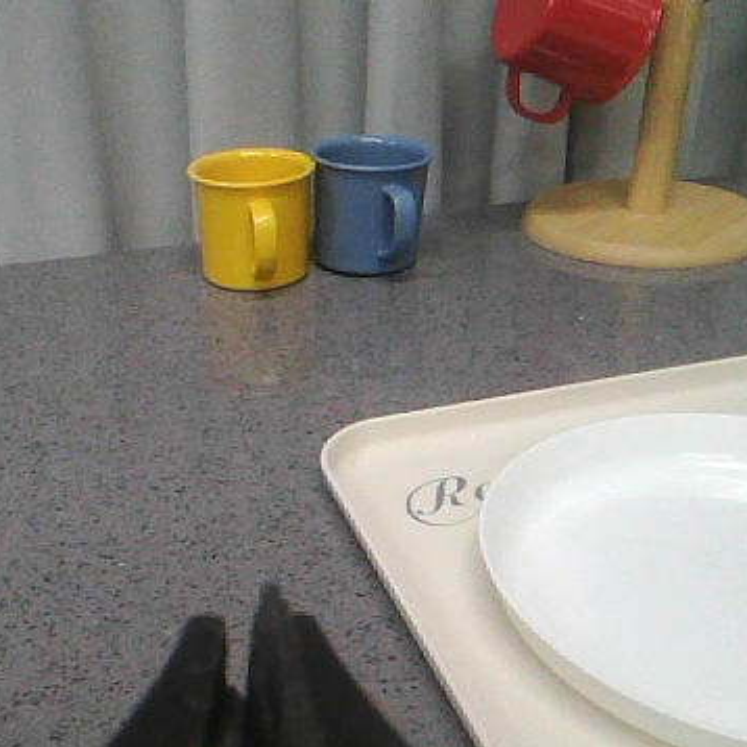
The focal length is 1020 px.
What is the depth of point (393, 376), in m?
0.513
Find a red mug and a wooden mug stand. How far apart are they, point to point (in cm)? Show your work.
Red mug: pixel (591, 46), depth ≈ 57.4 cm
Wooden mug stand: pixel (641, 220), depth ≈ 66.0 cm
Offset across the image ≈ 9.8 cm
Depth offset = 66.0 − 57.4 = 8.6 cm
Distance = √(offset across the image² + depth offset²) = √(9.8² + 8.6²) = 13.0 cm
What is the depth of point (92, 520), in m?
0.414
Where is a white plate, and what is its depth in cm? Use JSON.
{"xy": [710, 572], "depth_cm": 36.2}
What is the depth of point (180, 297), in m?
0.617
